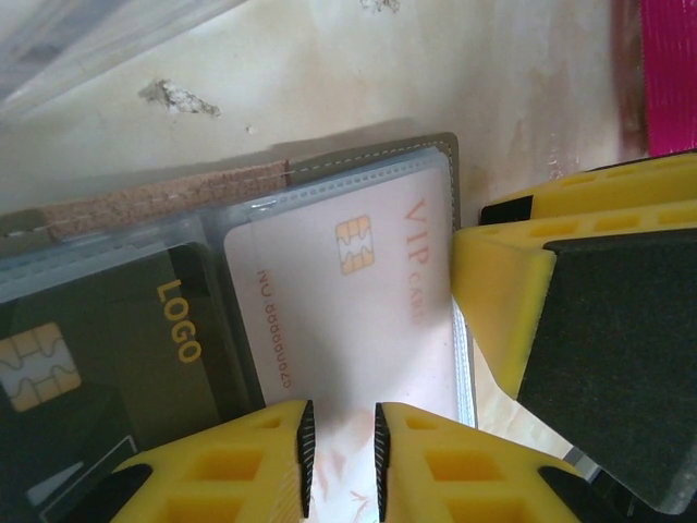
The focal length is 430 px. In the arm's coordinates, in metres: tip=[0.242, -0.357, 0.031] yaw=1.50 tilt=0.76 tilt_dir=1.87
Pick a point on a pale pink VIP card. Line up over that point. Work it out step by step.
Pale pink VIP card: pixel (349, 294)
Where the gripper would land: (326, 409)
Gap right in the image ≈ 0.005 m
Gap up in the image ≈ 0.027 m
Image right, in the arm's axes = (cos(yaw), sin(yaw)) = (cos(1.50), sin(1.50)) = (0.071, 0.997)
Image up, in the arm's axes = (-sin(yaw), cos(yaw)) = (-0.997, 0.071)
Move = gap right × image right + gap up × image up = 0.005 × (0.071, 0.997) + 0.027 × (-0.997, 0.071) = (-0.027, 0.007) m
Target = tip + move = (0.242, -0.357) + (-0.027, 0.007) = (0.215, -0.350) m
Distance to move = √((-0.027)² + 0.007²) = 0.028 m
Lined up to begin with (within 0.02 m)? 0.028 ≥ 0.02, so no
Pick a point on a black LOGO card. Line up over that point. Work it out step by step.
Black LOGO card: pixel (120, 349)
Where the gripper would land: (326, 409)
Gap right in the image ≈ -0.041 m
Gap up in the image ≈ 0.026 m
Image right, in the arm's axes = (cos(yaw), sin(yaw)) = (cos(1.50), sin(1.50)) = (0.071, 0.997)
Image up, in the arm's axes = (-sin(yaw), cos(yaw)) = (-0.997, 0.071)
Move = gap right × image right + gap up × image up = -0.041 × (0.071, 0.997) + 0.026 × (-0.997, 0.071) = (-0.029, -0.039) m
Target = tip + move = (0.242, -0.357) + (-0.029, -0.039) = (0.213, -0.396) m
Distance to move = √((-0.029)² + (-0.039)²) = 0.049 m
Lined up to begin with (within 0.02 m)? 0.049 ≥ 0.02, so no
